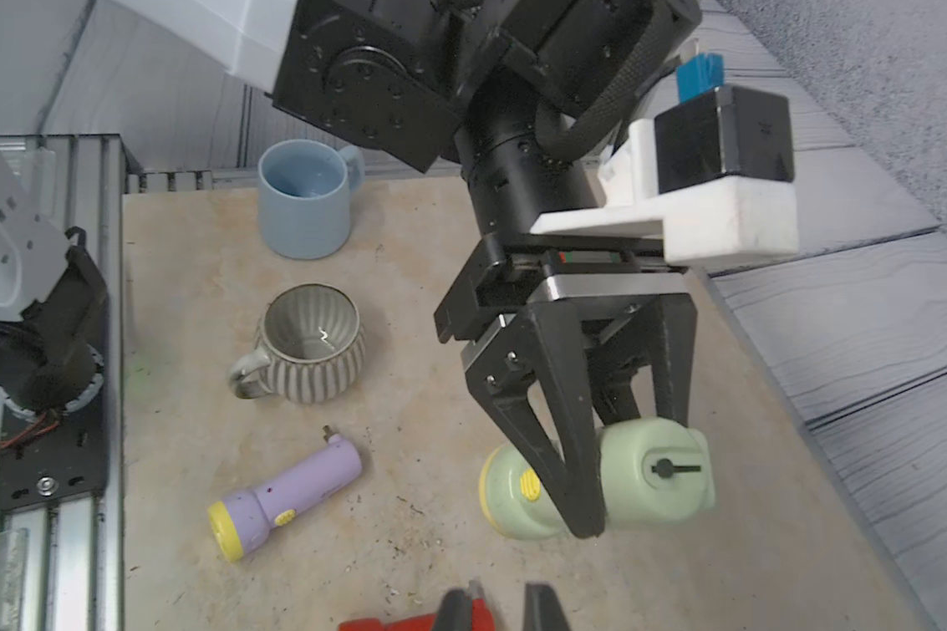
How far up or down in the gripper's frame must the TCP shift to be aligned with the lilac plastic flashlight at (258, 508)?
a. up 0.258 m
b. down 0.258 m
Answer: b.
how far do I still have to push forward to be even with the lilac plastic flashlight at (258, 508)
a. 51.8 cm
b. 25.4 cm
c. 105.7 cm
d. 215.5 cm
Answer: b.
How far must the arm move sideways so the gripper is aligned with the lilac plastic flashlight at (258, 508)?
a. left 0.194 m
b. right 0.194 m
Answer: a.
